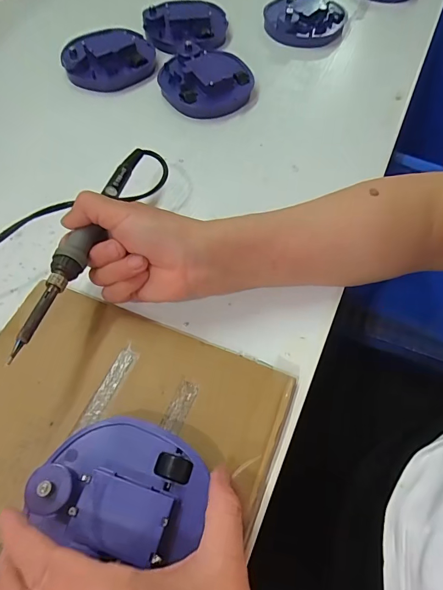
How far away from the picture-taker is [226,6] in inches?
34.04

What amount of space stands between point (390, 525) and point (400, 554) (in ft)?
0.062

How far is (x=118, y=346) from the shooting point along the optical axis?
0.297 metres

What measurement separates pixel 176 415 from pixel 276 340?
0.098 m

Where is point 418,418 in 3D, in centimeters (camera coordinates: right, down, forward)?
(22.5, 14.2, 43.8)

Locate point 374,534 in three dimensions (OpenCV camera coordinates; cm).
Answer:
(16.9, 26.5, 42.4)

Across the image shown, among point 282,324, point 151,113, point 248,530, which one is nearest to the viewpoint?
point 248,530

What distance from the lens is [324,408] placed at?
47.9 cm

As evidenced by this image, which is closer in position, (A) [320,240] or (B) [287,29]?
(A) [320,240]

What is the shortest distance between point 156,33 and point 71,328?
1.353 ft

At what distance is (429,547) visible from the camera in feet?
0.865

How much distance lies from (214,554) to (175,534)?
0.100ft

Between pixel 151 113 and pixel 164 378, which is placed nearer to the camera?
pixel 164 378

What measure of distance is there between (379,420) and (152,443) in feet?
1.052

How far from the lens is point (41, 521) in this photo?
21.7 cm

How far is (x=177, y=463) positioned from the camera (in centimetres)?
24.1

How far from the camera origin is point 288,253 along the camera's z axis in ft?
0.943

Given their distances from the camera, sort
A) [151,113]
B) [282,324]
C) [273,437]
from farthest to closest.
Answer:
[151,113]
[282,324]
[273,437]

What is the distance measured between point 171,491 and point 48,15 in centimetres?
72.5

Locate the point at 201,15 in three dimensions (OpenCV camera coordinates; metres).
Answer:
(-0.026, -0.359, 0.492)

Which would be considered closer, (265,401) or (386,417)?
(265,401)

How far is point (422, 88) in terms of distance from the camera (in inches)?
26.55

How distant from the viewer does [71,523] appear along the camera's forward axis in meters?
0.216
